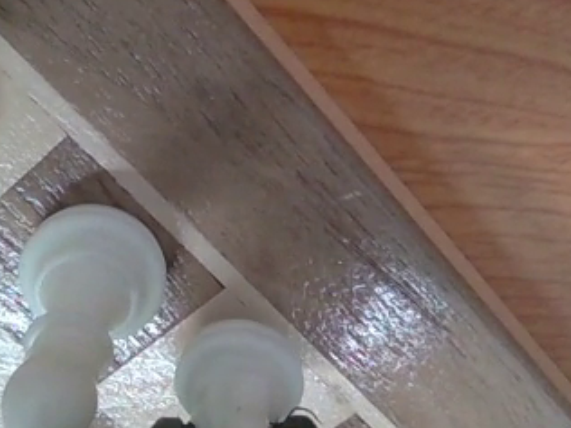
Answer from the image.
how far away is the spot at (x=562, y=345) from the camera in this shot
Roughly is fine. about 14 cm
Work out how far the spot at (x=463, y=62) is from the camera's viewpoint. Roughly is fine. about 11 cm
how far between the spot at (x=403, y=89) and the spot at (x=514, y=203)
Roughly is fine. about 3 cm
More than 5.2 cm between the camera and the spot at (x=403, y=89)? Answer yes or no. yes
